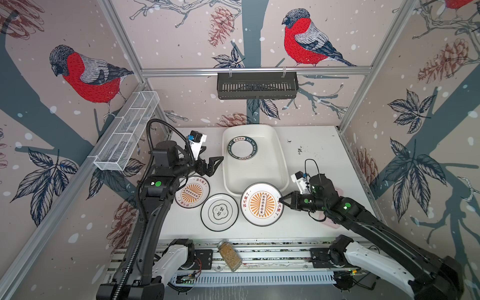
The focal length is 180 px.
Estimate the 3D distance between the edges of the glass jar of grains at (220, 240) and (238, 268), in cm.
12.3
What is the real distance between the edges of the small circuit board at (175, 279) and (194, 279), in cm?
7.9
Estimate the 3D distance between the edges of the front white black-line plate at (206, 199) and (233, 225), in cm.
18.3
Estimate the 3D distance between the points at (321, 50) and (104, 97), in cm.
100.1
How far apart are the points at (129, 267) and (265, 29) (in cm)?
96.2
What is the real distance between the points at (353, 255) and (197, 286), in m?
0.586
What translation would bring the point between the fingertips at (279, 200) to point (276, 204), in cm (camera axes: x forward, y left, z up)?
-0.4, 1.2, -1.8
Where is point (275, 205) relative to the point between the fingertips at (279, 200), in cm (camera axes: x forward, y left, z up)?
-0.6, 1.9, -2.2
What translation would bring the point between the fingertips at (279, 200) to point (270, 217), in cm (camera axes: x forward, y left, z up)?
-2.5, 4.0, -6.2
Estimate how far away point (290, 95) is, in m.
0.930
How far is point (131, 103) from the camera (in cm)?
85.2
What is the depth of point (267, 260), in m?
0.757
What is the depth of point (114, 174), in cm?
78.8
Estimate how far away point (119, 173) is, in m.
0.820
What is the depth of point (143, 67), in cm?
93.8
